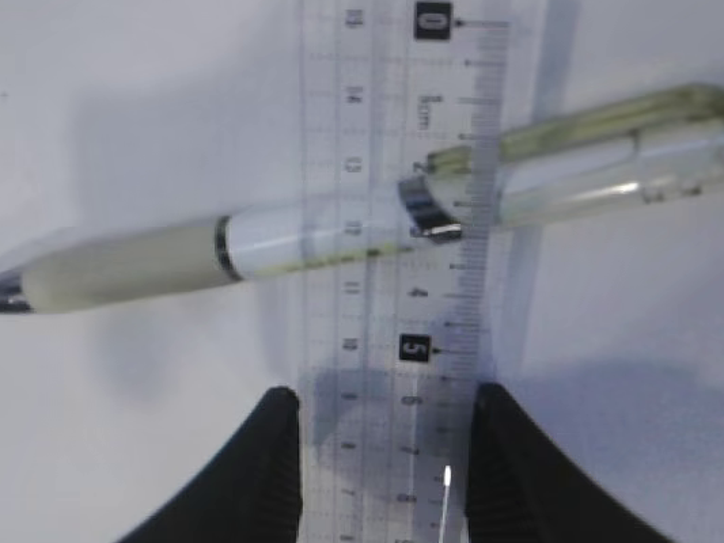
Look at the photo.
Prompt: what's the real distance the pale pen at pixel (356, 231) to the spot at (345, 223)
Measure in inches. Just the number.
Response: 0.1

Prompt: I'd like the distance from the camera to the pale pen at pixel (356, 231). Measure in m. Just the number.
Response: 0.108

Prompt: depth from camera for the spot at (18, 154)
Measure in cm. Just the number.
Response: 12.4

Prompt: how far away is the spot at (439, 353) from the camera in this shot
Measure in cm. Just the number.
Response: 11.5

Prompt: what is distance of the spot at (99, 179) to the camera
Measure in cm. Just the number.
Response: 12.2

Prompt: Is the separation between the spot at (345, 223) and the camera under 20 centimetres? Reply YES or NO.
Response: YES.

